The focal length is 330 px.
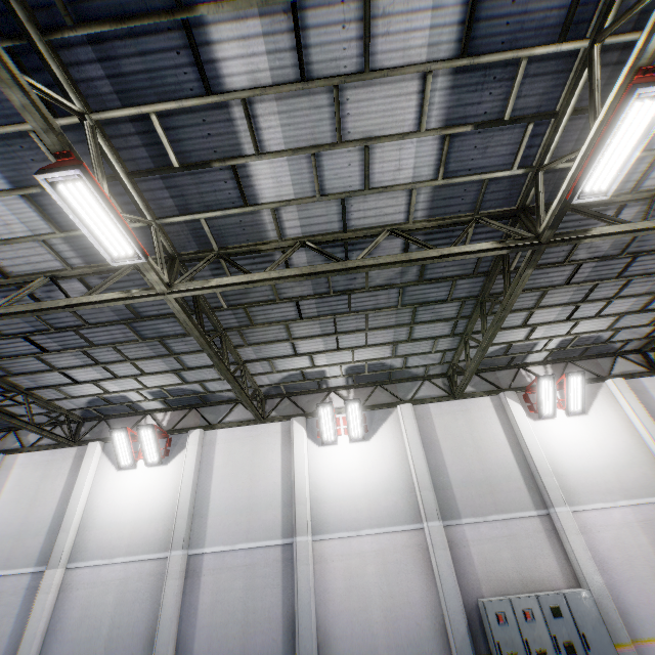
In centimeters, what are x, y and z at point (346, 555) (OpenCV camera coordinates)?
(58, 699, 1005)

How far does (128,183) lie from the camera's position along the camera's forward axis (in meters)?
5.76

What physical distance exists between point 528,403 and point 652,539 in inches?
186

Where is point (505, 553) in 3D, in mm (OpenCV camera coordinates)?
(5261, 6686, 9703)

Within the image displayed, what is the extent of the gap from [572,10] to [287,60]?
398 centimetres

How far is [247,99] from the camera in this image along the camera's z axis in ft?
16.6

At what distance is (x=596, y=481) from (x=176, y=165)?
1453 cm

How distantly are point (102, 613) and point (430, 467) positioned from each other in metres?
11.0

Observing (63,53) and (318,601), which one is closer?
(63,53)

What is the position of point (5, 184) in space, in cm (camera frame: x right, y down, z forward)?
(-566, -251, 576)

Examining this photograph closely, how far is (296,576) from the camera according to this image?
9680 millimetres

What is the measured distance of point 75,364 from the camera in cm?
1044

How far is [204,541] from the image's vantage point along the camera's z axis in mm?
10609

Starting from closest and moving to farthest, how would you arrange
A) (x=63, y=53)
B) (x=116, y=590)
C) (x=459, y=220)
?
1. (x=63, y=53)
2. (x=459, y=220)
3. (x=116, y=590)

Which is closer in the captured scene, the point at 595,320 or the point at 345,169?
the point at 345,169

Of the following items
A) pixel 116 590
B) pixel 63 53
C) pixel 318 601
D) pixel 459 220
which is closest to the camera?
pixel 63 53

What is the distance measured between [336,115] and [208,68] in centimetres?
196

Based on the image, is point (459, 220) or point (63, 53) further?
point (459, 220)

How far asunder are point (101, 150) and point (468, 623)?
13702mm

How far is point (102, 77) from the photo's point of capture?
15.3 feet

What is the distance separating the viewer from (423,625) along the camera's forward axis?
8.96m

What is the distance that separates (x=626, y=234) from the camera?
21.1 feet

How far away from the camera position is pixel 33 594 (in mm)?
10234
